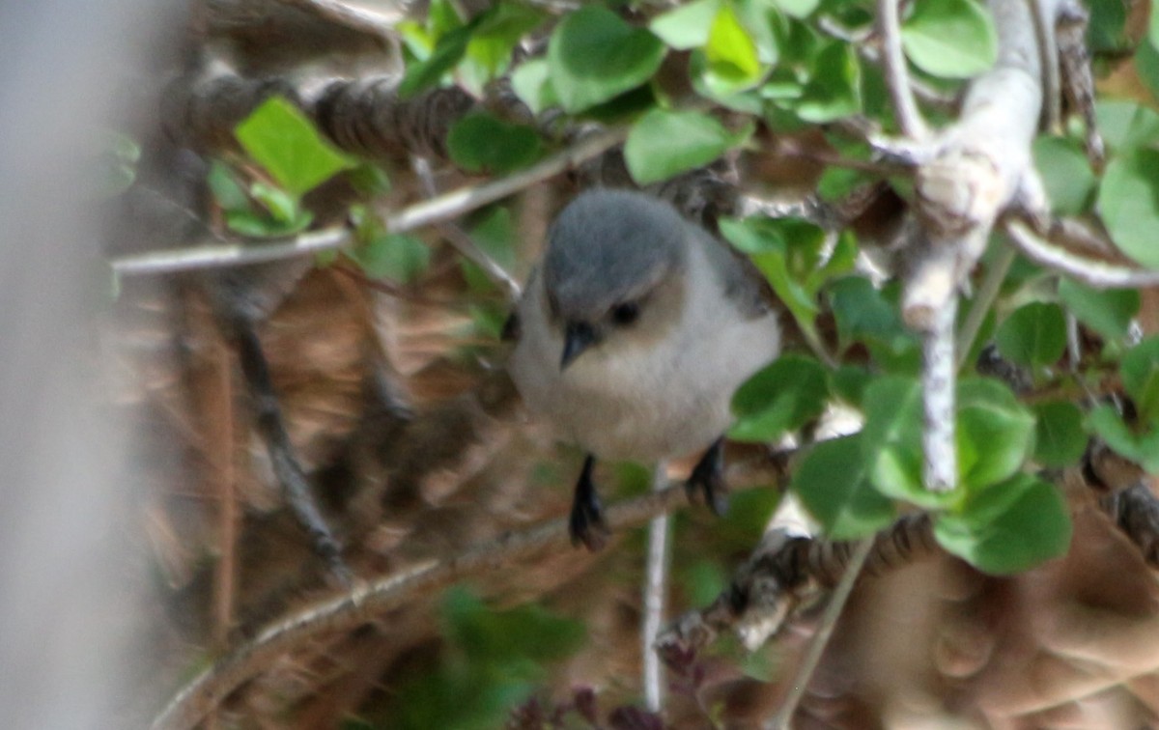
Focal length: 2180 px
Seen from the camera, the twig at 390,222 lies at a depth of 289 millimetres.
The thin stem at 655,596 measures 3 millimetres across.
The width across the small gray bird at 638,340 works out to 42 millimetres.
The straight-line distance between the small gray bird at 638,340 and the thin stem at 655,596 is 41 millimetres.
